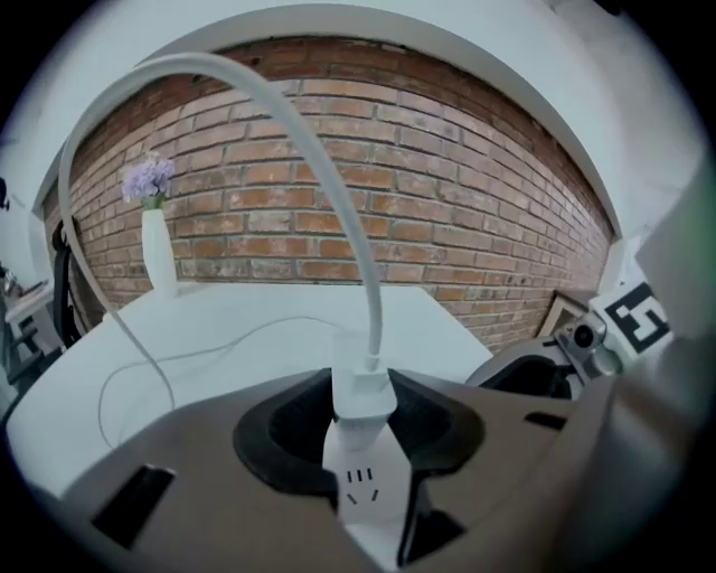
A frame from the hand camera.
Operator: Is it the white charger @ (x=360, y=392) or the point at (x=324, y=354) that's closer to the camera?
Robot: The white charger @ (x=360, y=392)
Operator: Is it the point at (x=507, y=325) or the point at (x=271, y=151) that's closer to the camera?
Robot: The point at (x=271, y=151)
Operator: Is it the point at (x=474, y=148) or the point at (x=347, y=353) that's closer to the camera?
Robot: The point at (x=347, y=353)
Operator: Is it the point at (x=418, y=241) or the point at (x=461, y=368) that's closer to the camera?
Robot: The point at (x=461, y=368)
